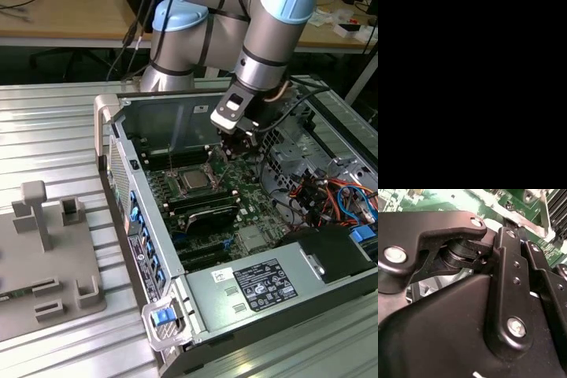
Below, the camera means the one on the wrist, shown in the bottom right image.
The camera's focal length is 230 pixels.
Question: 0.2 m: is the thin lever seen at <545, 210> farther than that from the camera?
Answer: nope

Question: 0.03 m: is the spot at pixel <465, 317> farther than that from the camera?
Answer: yep

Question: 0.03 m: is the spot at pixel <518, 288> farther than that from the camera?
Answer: yep

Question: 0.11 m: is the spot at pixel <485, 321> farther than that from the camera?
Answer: nope

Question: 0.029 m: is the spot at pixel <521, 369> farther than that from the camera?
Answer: yep

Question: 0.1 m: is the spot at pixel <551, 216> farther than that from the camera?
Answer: yep

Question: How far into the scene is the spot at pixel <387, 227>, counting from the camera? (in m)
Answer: 0.084 m

